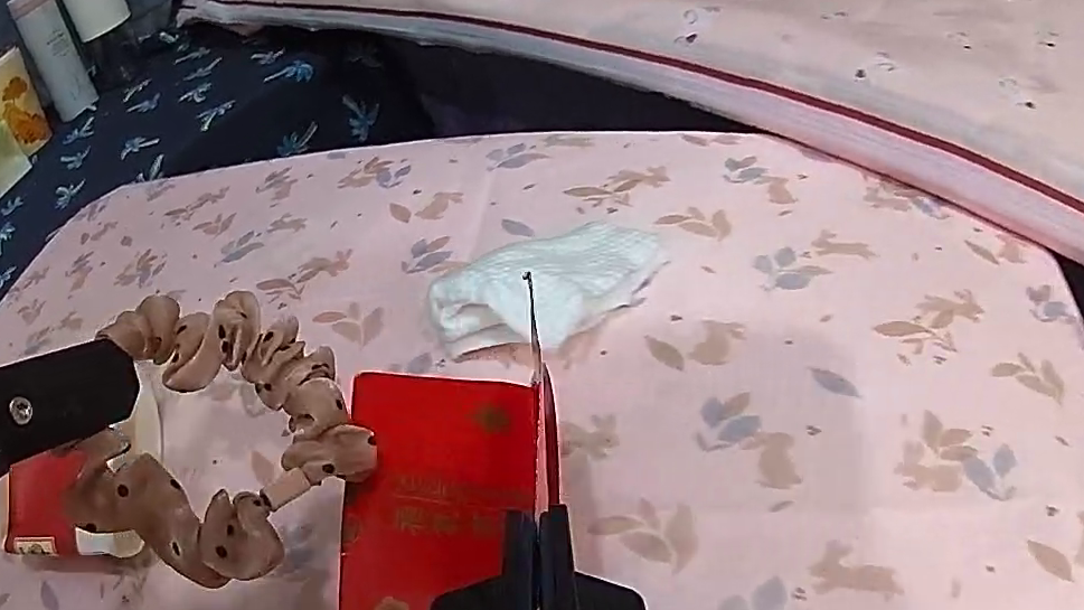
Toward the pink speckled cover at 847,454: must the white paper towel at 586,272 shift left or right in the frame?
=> right
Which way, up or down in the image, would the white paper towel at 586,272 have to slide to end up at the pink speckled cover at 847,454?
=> down
